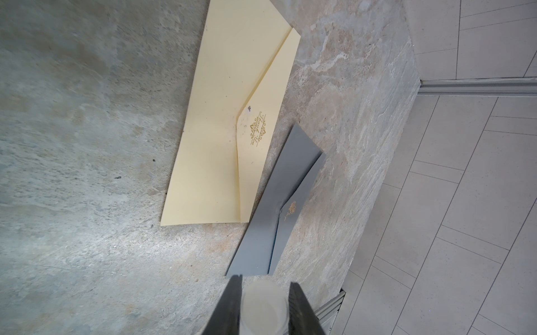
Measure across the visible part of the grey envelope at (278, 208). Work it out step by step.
Actual size ≈ 21.8 cm
Edge pixels: (248, 275), (310, 139)
Apparent size = √((310 − 248)² + (275 − 139)²) = 149 px
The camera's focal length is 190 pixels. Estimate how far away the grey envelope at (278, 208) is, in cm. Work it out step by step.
Depth = focal length × actual size ÷ apparent size = 190 × 21.8 ÷ 149 = 27.8 cm
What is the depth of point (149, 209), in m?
0.168
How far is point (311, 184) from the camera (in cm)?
32.5
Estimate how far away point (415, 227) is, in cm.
60.6
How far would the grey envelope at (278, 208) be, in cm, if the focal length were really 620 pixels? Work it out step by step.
Depth = focal length × actual size ÷ apparent size = 620 × 21.8 ÷ 149 = 90.7 cm
